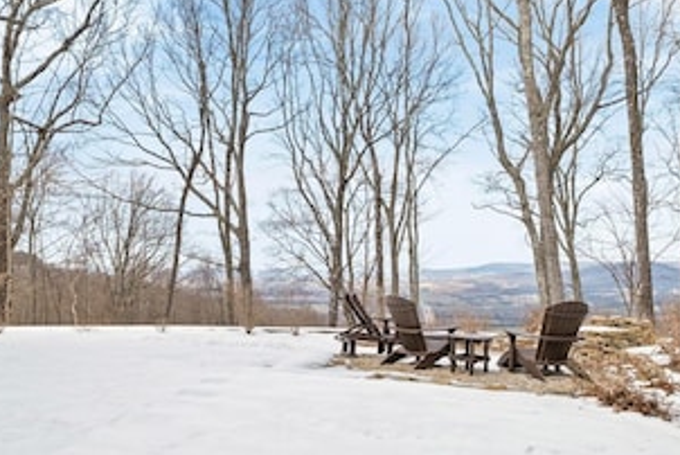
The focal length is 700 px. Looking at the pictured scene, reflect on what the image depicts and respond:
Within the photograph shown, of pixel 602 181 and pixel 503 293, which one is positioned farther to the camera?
pixel 602 181

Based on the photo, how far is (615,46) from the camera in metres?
17.0

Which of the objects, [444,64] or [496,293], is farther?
[444,64]

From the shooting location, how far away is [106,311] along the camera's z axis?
1839 cm

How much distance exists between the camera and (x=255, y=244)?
61.4ft

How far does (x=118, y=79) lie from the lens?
1755cm

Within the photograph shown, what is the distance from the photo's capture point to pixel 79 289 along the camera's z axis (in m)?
18.5

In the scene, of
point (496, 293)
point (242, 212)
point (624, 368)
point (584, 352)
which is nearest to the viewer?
point (624, 368)

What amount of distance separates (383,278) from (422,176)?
3069mm

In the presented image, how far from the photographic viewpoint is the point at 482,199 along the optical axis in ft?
61.3

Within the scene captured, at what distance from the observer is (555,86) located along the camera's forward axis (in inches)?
598

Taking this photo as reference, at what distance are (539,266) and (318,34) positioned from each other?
8.89m

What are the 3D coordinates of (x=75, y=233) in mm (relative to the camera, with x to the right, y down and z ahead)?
(-7323, 164, 18758)

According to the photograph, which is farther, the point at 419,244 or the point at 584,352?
the point at 419,244

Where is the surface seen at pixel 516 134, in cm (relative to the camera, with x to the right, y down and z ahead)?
(414, -219, 1694)

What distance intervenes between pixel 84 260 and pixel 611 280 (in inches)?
592

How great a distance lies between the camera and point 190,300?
21.2m

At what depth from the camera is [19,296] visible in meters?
16.0

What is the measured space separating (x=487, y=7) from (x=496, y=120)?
2588 mm

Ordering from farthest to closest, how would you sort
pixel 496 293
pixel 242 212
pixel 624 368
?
1. pixel 242 212
2. pixel 496 293
3. pixel 624 368

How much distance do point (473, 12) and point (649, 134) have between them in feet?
21.7

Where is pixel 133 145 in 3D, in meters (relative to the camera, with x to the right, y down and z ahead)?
(-5.35, -2.11, 17.75)

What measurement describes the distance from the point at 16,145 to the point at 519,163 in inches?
466
